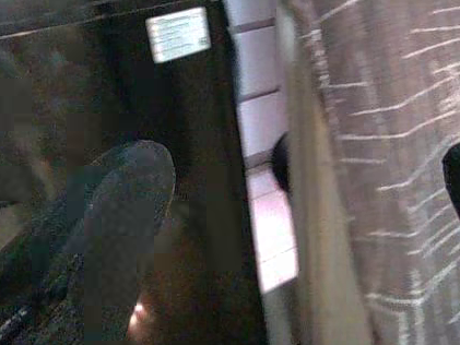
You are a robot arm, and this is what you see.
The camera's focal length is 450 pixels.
How long is it, the white label, in mm?
That's around 66 mm.
would the white label be more than 98 mm across
No.
Depth reading at the white label, in mm?
That's 469 mm.
For this image, determine the depth of the black appliance. I need it in mm.
Roughly 408 mm from the viewpoint.
